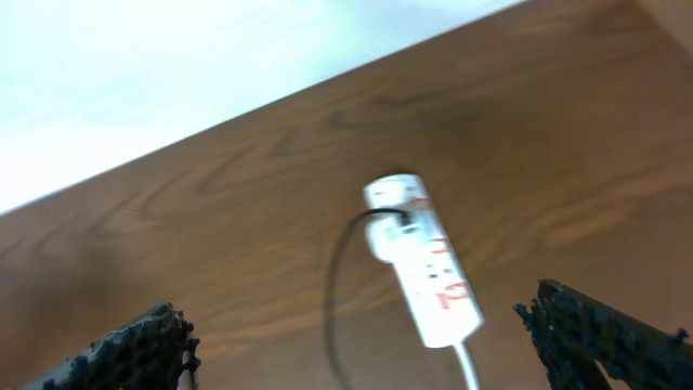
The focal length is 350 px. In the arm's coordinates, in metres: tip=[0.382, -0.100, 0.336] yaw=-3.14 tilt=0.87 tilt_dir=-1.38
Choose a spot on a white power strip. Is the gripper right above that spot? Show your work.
White power strip: pixel (413, 245)
Where the gripper would land: (408, 345)
Error right in the image ≈ 0.014 m
Error up in the image ≈ 0.099 m
Image right, in the arm's axes = (cos(yaw), sin(yaw)) = (cos(-3.14), sin(-3.14)) = (-1.000, -0.002)
Image up, in the arm's axes = (-sin(yaw), cos(yaw)) = (0.002, -1.000)
Move = error right × image right + error up × image up = 0.014 × (-1.000, -0.002) + 0.099 × (0.002, -1.000) = (-0.014, -0.099) m
Goal = tip + move = (0.382, -0.100) + (-0.014, -0.099) = (0.368, -0.199) m
Distance to move = √((-0.014)² + (-0.099)²) = 0.100 m
Lined up (within 0.02 m)? 0.100 ≥ 0.02, so no
